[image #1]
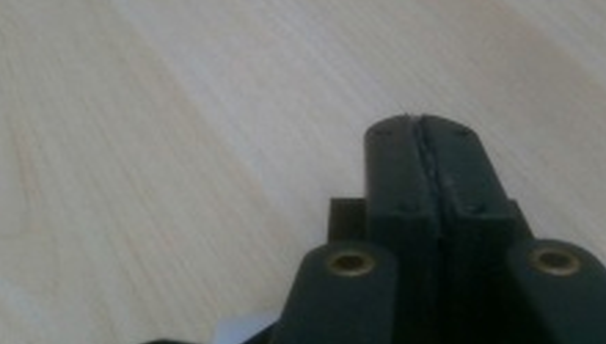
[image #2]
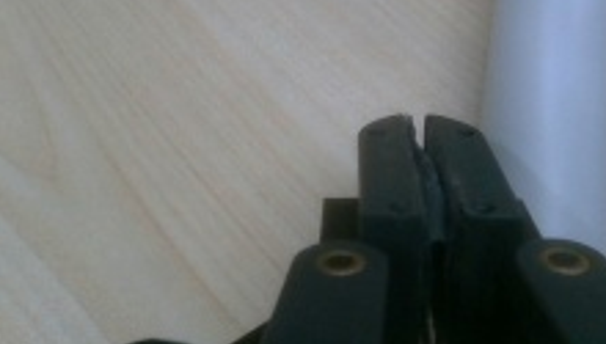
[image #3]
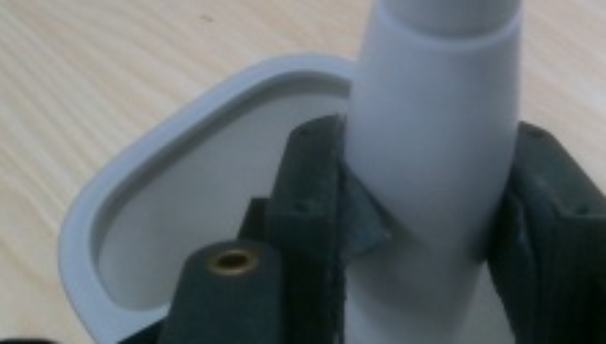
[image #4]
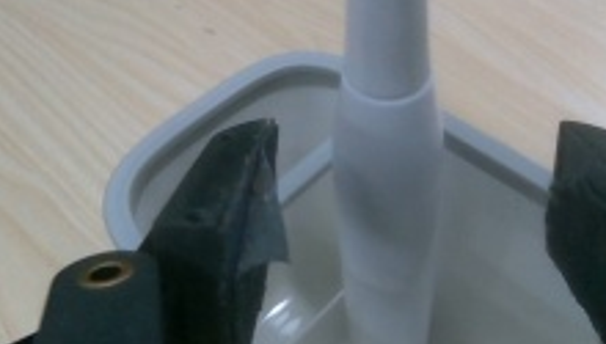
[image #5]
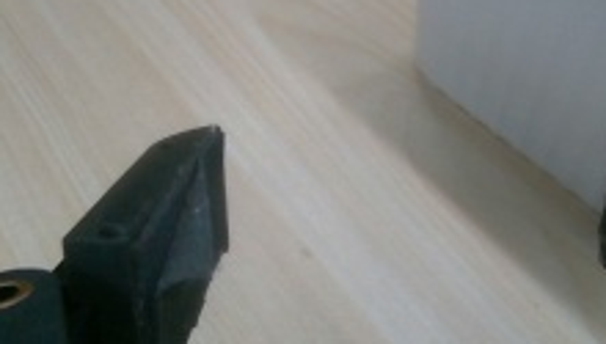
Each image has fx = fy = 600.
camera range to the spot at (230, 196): 0.225 metres
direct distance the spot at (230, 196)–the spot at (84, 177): 0.057 metres
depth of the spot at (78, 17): 0.281 metres
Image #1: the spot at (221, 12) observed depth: 0.158 metres
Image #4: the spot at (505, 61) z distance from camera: 0.319 metres
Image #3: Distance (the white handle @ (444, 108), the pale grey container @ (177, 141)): 0.071 metres
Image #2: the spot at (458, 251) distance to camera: 0.075 metres
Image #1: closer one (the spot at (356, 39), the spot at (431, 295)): the spot at (431, 295)
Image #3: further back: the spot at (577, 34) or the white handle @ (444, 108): the spot at (577, 34)
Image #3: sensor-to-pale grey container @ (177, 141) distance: 0.131 metres
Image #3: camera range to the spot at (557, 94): 0.276 metres
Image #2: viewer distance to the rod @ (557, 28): 0.118 metres
